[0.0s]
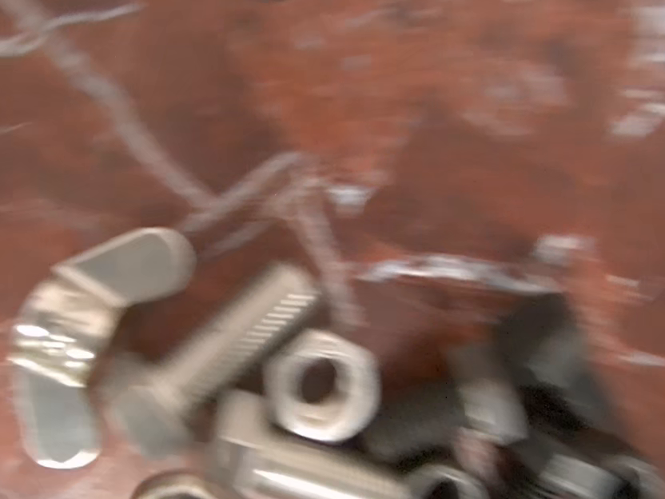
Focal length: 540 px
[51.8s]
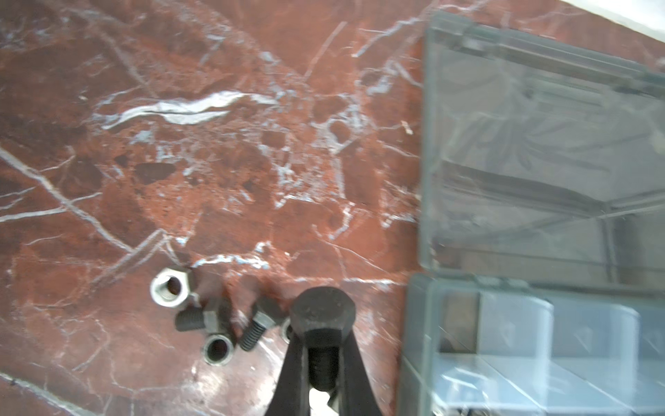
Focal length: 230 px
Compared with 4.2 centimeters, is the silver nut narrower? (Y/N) Y
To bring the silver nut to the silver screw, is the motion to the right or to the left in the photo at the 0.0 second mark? Left
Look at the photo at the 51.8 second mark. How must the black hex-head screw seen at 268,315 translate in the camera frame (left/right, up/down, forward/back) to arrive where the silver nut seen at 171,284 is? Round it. Left: 7 centimeters, then up: 2 centimeters, then forward: 1 centimeter
